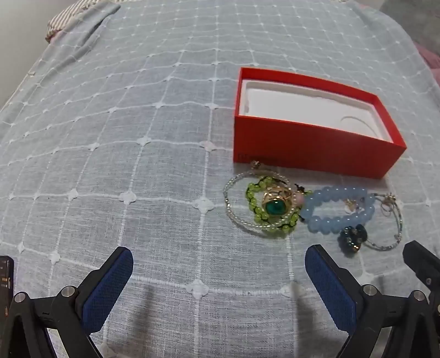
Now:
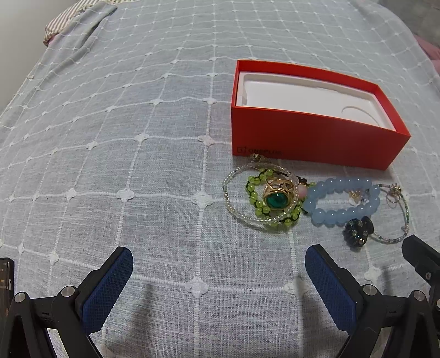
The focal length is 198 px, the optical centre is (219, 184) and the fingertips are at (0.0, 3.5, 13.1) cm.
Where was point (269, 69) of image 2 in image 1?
[271, 78]
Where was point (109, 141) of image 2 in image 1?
[111, 142]
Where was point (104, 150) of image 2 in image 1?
[107, 152]
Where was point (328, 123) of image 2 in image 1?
[326, 134]
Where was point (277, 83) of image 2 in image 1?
[278, 92]
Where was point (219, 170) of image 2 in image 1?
[220, 176]
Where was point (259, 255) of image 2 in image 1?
[257, 260]
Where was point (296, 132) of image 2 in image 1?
[295, 140]
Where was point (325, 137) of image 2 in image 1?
[323, 147]
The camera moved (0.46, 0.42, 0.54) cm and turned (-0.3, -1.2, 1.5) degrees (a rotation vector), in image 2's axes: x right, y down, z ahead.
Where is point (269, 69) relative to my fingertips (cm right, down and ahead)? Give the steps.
In image 1: (271, 78)
Lens distortion: too large to triangulate
Depth ~ 18.5 cm
Right of the camera ~ 5.5 cm
Down from the camera ~ -12.4 cm
From the fingertips = (right, down, depth) - fingertips = (5.5, -12.4, 18.5) - (0.0, 3.5, 13.1) = (5.5, -15.9, 5.4) cm
Would closing now pinch that exact spot? no
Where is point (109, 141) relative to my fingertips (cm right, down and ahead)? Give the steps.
In image 1: (111, 142)
Lens distortion: too large to triangulate
Depth ~ 20.0 cm
Right of the camera ~ -12.8 cm
Down from the camera ~ -5.0 cm
From the fingertips = (right, down, depth) - fingertips = (-12.8, -5.0, 20.0) - (0.0, 3.5, 13.1) = (-12.8, -8.5, 6.9) cm
Would closing now pinch that exact spot? no
